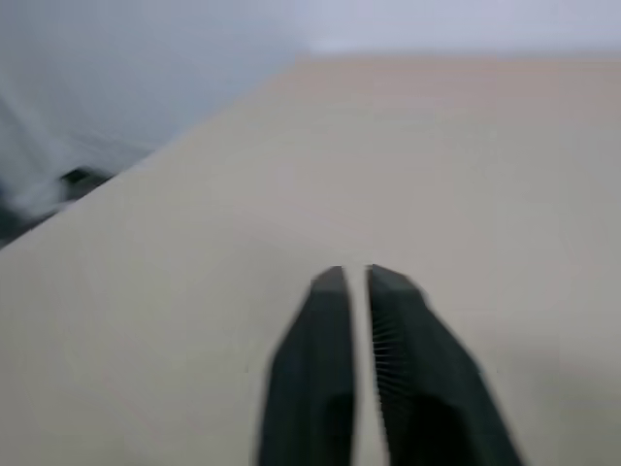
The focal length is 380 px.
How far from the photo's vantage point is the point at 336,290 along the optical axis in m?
0.079

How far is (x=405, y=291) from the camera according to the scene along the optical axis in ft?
0.257

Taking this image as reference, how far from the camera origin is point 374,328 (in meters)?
0.081

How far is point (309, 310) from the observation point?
0.243ft

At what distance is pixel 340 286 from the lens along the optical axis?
81 mm

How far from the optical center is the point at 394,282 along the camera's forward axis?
0.082 metres
